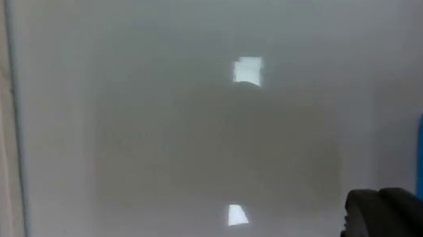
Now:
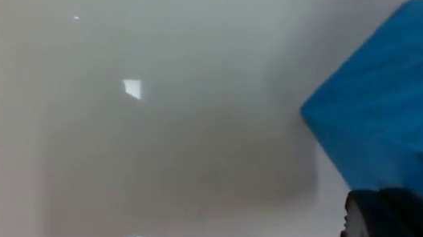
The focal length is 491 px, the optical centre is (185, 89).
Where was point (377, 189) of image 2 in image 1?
on the gripper
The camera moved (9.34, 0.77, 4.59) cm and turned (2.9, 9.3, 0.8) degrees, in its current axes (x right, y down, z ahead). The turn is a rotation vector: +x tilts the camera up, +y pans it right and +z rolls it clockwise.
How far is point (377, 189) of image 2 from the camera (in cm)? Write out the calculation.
Same point in image 1: it moves with the camera, so can't triangulate
Estimated depth ≈ 12.5 cm
